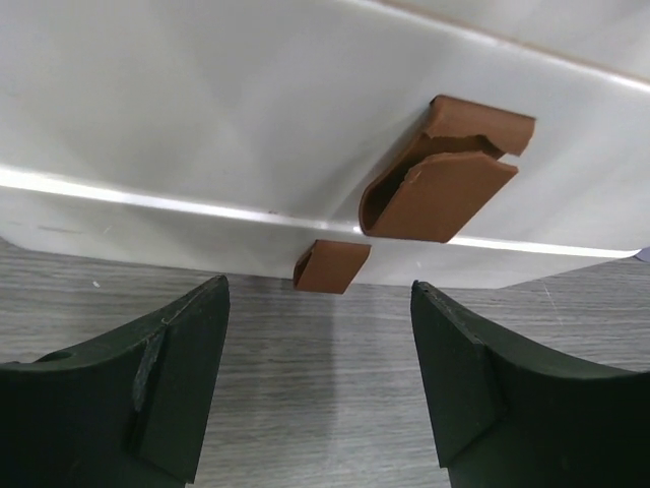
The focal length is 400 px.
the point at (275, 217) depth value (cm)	11.7
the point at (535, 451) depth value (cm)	6.5
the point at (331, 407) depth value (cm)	18.2
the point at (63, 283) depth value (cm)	16.2
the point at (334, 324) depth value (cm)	19.3
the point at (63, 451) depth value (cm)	6.1
